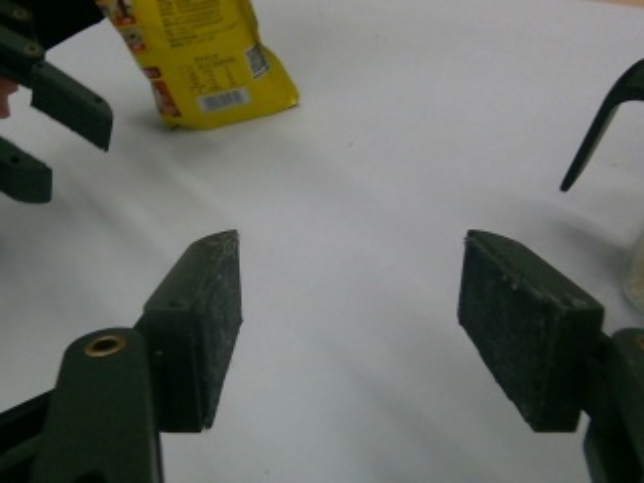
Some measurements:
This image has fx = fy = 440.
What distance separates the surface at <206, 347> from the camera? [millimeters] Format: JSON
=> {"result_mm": 73}
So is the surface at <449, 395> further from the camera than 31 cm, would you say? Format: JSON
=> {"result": false}
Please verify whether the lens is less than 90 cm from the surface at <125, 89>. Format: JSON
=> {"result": true}
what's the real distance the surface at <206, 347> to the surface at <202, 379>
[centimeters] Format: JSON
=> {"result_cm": 0.5}
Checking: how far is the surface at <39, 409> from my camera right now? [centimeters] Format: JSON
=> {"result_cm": 6.2}
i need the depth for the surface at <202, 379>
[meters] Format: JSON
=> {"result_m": 0.072}
